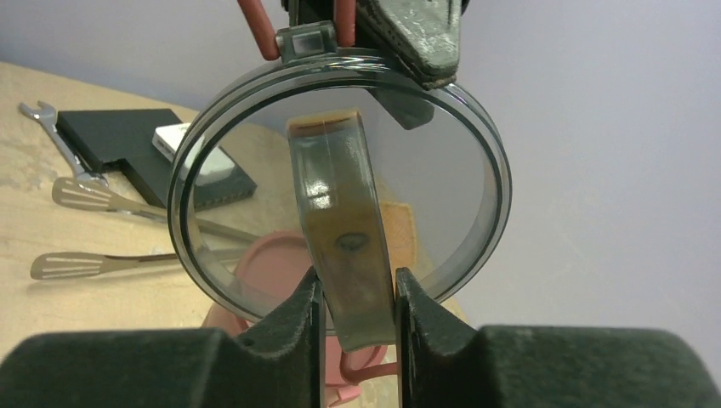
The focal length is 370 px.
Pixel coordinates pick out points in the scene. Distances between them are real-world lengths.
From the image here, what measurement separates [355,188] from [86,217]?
18.95 inches

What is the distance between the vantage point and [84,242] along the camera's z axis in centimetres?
42.1

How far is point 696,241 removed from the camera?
48.6 cm

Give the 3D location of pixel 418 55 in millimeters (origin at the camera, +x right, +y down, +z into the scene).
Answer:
(17, -49, 120)

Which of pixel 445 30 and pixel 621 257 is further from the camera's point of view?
pixel 621 257

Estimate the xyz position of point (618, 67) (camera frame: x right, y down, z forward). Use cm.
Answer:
(40.2, -22.2, 58.3)

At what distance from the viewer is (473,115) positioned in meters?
0.13

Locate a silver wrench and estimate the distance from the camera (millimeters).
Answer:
(38, 115), 490 millimeters

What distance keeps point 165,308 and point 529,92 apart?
0.68 meters

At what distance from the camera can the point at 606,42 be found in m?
0.60

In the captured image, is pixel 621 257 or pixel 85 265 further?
pixel 621 257

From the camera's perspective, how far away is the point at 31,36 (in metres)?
0.53

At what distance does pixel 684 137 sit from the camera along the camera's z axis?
0.51m

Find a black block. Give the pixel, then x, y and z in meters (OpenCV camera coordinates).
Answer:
(127, 136), at (-0.346, -0.102, 0.530)

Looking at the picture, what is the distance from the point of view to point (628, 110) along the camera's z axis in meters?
0.56

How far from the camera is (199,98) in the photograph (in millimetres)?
688

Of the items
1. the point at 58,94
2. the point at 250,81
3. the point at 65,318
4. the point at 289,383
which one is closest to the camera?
the point at 289,383

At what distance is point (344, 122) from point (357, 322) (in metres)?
0.07

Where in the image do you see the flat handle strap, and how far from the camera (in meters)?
(336, 221), 0.104 meters

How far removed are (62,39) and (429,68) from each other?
0.67 meters

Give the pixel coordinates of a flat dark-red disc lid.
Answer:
(272, 263)
